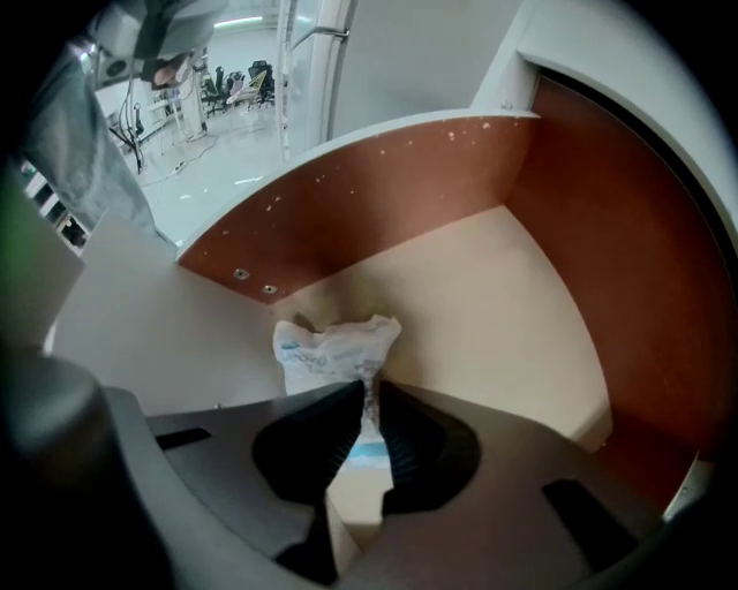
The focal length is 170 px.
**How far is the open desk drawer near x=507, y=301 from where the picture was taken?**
~12.3 centimeters

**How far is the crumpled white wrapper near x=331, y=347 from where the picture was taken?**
~12.1 centimeters

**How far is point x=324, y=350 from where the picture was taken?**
~12.2 centimeters

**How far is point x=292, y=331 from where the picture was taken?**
~12.7 centimeters

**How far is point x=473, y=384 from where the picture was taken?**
~11.4 centimeters

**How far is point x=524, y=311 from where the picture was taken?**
~11.7 centimeters

